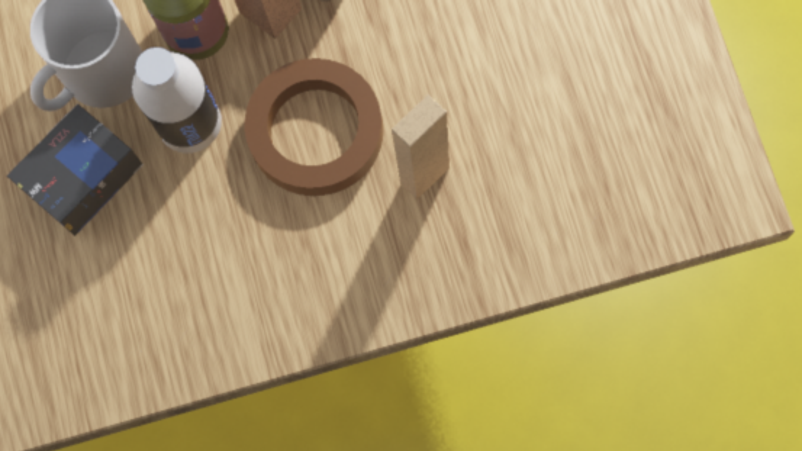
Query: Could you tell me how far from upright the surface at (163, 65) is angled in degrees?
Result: 90
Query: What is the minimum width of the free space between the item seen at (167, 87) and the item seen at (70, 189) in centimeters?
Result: 2.5
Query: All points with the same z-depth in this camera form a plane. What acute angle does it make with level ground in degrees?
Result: 16
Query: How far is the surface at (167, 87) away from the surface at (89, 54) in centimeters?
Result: 16.3
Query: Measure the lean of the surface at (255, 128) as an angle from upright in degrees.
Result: 90
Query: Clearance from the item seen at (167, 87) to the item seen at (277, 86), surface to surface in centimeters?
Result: 2.4
